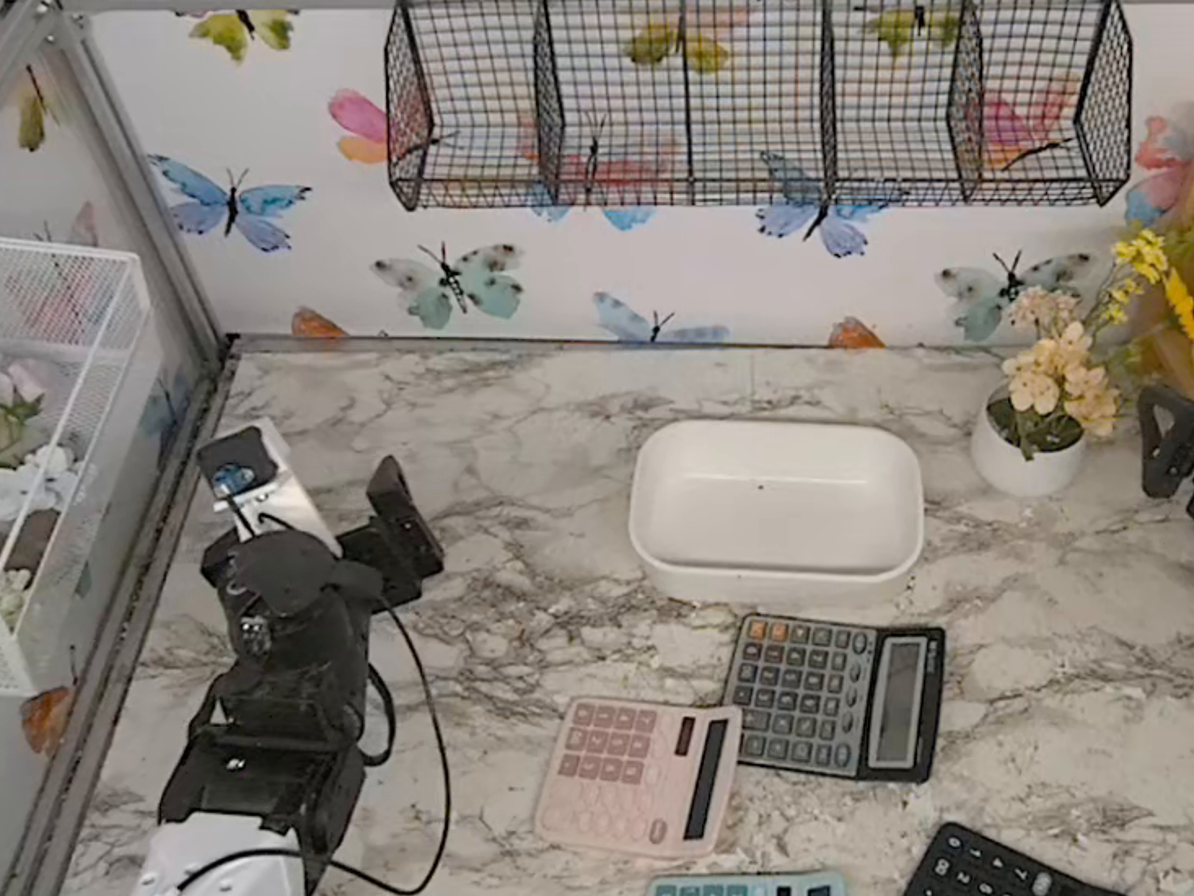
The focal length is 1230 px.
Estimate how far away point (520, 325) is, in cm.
124.8
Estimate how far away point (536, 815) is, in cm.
91.6
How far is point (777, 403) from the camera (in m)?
1.19
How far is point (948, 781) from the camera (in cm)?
94.3
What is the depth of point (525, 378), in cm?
121.6
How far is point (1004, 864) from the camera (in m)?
0.88
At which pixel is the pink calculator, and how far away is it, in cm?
(637, 774), 92.2 cm
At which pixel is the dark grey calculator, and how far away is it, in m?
(855, 698), 0.963 m
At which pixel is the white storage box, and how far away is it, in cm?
(727, 513), 108.8 cm
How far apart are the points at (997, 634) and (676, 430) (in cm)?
32.5
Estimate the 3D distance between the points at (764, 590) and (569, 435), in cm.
26.6
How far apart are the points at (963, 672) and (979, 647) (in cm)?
2.9
